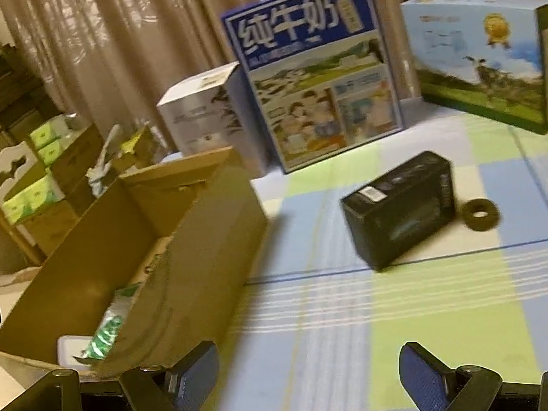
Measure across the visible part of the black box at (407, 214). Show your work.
Real size ≈ 8.9 cm
Endpoints: (382, 174), (423, 241)
Apparent size = √((423 − 382)² + (241 − 174)²) = 79 px
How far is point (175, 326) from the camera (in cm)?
34.8
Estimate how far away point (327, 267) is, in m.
0.467
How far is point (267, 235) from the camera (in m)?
0.549
